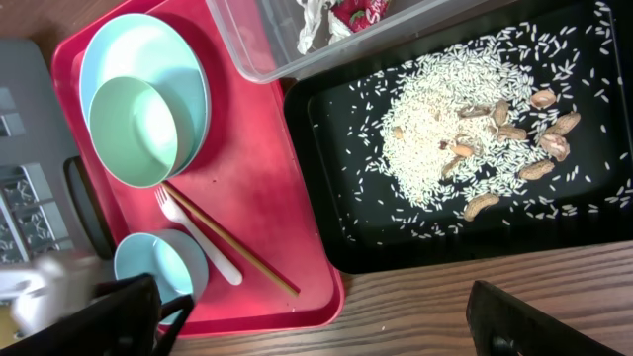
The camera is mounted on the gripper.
I need to line up with the black tray at pixel (368, 245). How far sideways? Report lengths in centimetres. A rough figure will do. Say it as you would aloud.
Right by six centimetres
how much do we translate the arm in the plane normal to the approach direction to target the plate at pixel (136, 48)
Report lengths in centimetres. A rough figure will do. Say it as you would aloud.
Left by twenty-one centimetres / up by five centimetres
In which direction and by how much should the end effector translate sideways to align with the chopstick at pixel (183, 201)? Report lengths in centimetres. A rough figure will do. Say it as you would aloud.
Left by sixteen centimetres
What is the depth gap between the gripper fingertips and the plate at pixel (136, 48), along the approach direction only? Report lengths in centimetres. A rough figure will do. Say it as you would aloud.
Thirty-two centimetres
After going 36 centimetres forward, am I still short of the black tray at pixel (368, 245)? Yes or no?
No
